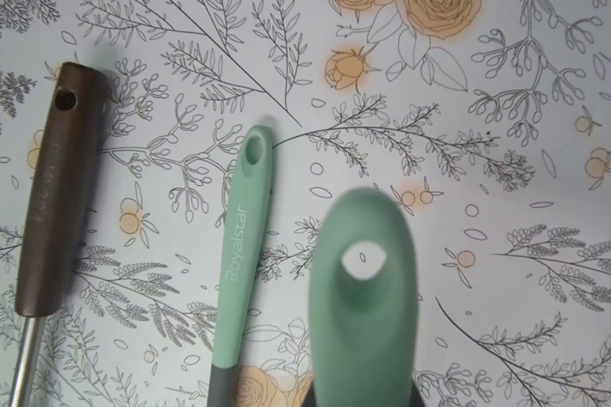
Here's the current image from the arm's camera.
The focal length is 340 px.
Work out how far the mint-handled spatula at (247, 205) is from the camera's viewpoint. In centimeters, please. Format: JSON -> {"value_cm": 17.0}
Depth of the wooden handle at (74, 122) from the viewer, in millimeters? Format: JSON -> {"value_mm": 163}
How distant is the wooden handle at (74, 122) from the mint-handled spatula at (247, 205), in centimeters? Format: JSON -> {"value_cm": 8.9}
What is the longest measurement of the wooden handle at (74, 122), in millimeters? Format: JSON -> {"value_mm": 117}
